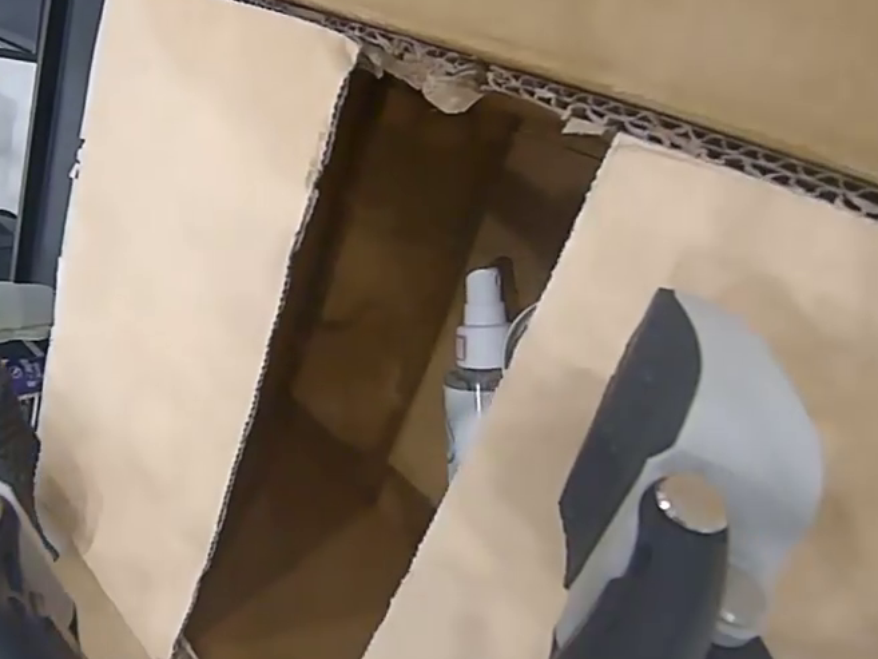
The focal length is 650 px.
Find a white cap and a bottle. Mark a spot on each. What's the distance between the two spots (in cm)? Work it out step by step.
White cap: at (485, 308), depth ≈ 28.0 cm
Bottle: at (467, 390), depth ≈ 27.5 cm
Difference across the image ≈ 3.6 cm
Depth difference = 28.0 - 27.5 = 0.5 cm
Straight-line distance = sqrt(difference across the image^2 + depth difference^2) = sqrt(3.6^2 + 0.5^2) = 3.6 cm
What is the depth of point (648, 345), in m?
0.097
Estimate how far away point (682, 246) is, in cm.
10.9
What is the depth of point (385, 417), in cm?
34.8
